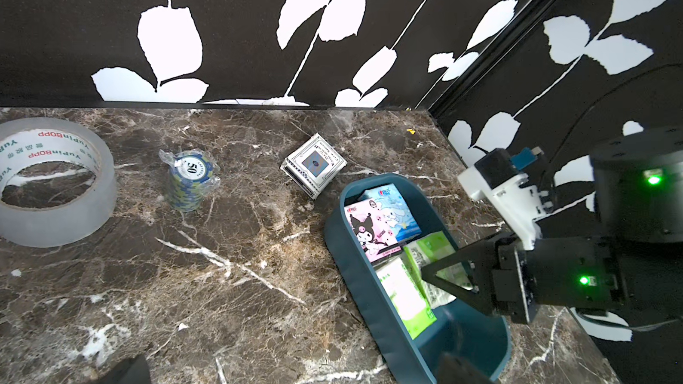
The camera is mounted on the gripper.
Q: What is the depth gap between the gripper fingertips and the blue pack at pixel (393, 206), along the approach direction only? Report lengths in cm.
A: Something like 27.9 cm.
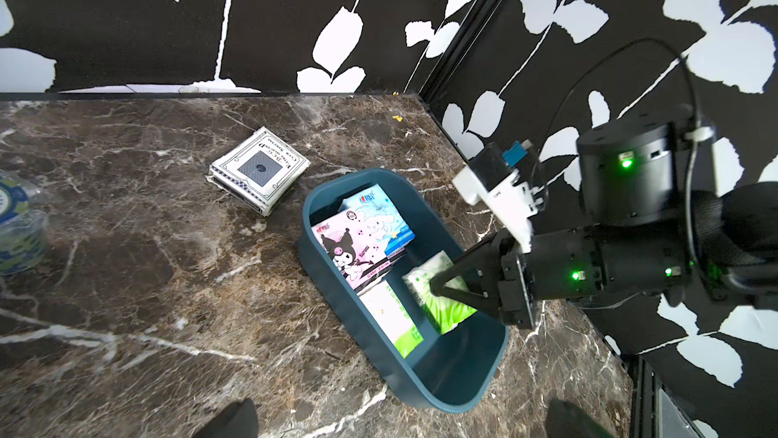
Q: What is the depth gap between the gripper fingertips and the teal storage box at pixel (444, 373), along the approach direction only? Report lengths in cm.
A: Something like 17.7 cm.
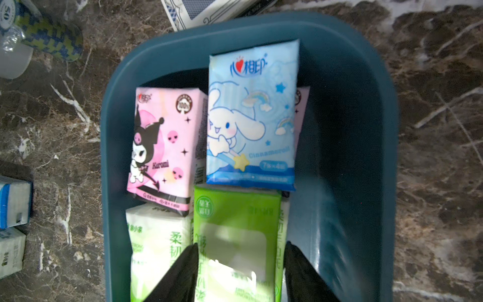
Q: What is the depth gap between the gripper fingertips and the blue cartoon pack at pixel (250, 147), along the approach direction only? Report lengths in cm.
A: Something like 2.4 cm.
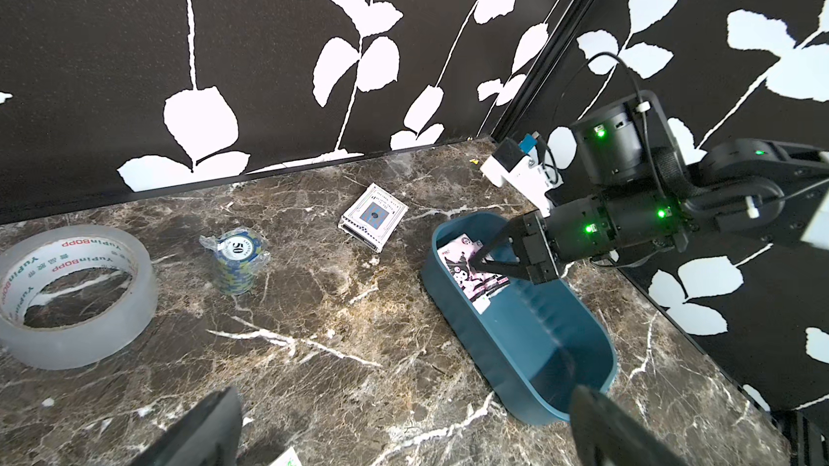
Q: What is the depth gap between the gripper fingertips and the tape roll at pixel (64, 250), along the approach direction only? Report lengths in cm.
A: Something like 17.4 cm.
